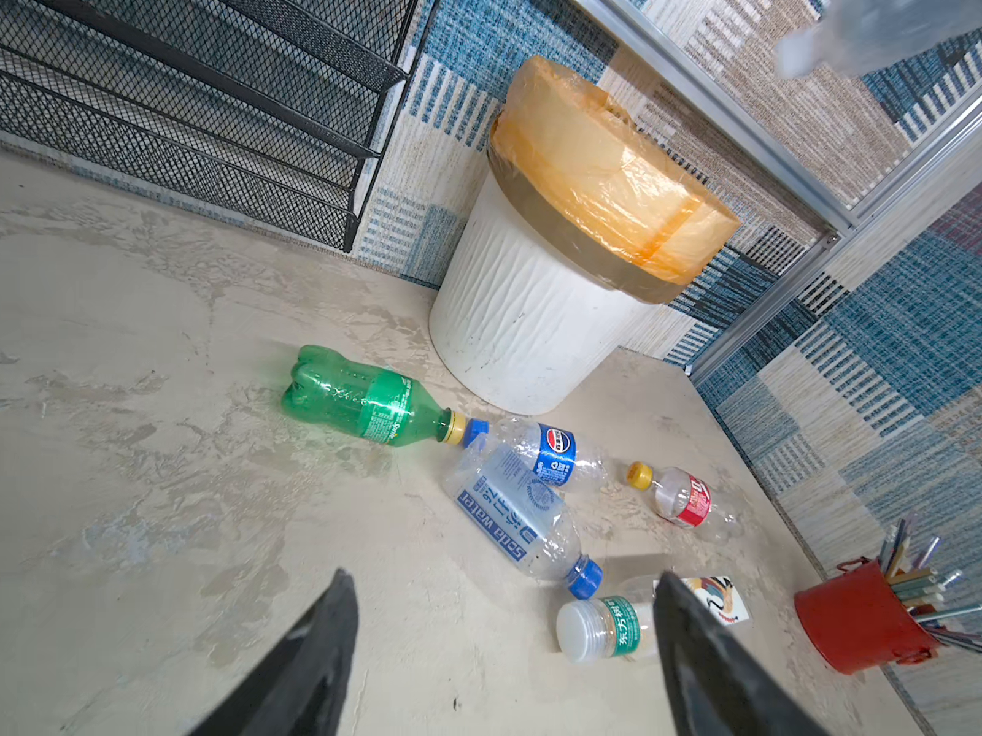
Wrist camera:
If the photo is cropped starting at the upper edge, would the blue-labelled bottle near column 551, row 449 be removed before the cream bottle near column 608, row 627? yes
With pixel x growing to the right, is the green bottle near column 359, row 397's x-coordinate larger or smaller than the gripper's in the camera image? smaller
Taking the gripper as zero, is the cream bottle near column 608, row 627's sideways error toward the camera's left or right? right
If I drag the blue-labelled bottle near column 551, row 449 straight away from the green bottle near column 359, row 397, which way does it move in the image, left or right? right
